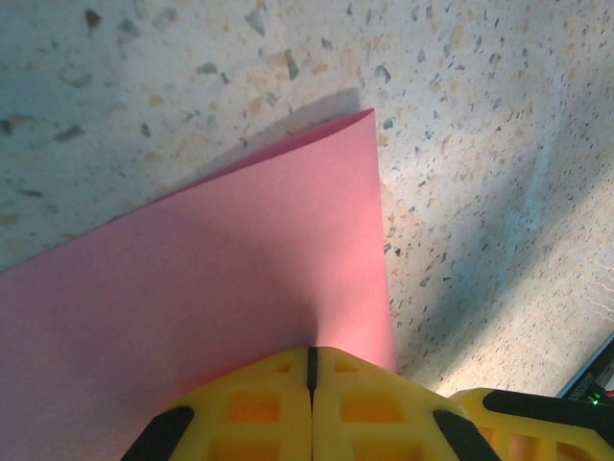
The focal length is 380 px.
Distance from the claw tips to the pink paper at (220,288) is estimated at 3.7 centimetres.
